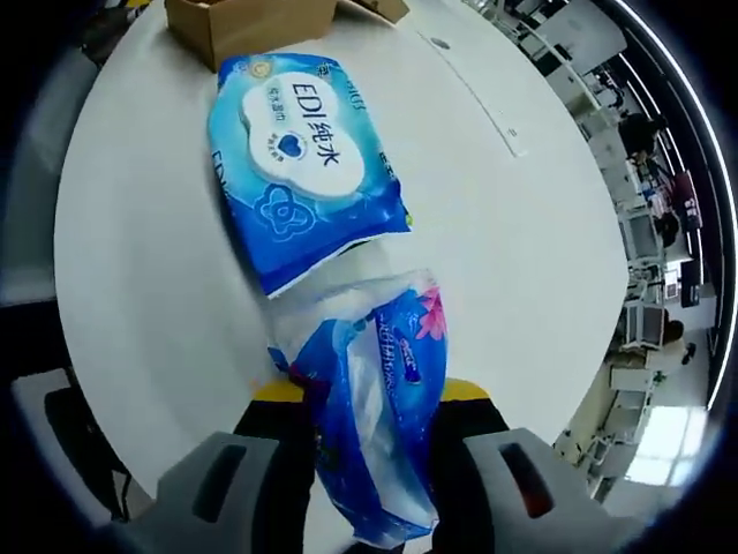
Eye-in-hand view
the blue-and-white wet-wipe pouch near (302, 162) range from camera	5 inches
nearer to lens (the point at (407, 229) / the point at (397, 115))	the point at (407, 229)
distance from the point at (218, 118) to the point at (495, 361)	12 inches
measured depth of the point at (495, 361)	8 inches
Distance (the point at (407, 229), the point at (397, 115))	6 inches
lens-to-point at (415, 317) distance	3 inches
